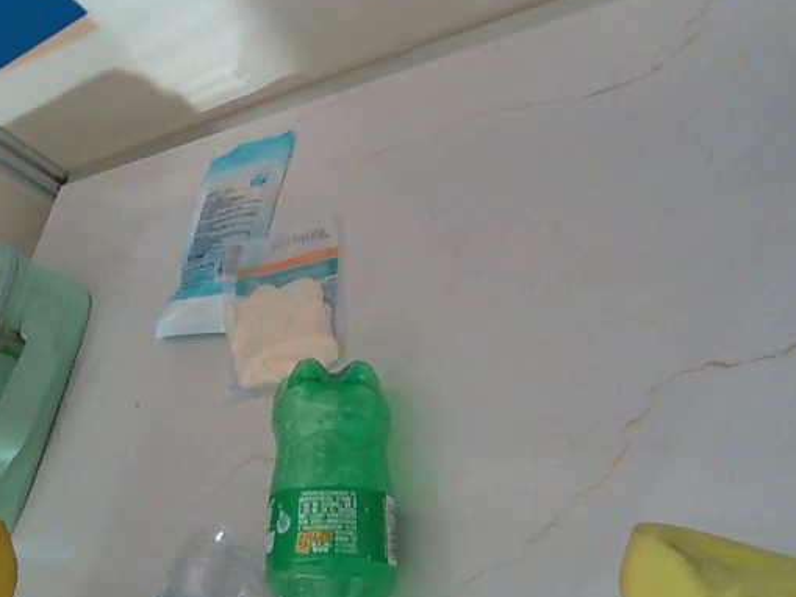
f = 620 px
Pulled directly away from the camera, would the smaller packet at (279, 277) lead the way ahead of the bottle at (332, 524)?
yes
If the smaller packet at (279, 277) and the bottle at (332, 524) swapped places, would the smaller packet at (279, 277) look smaller to the camera afterward?
no
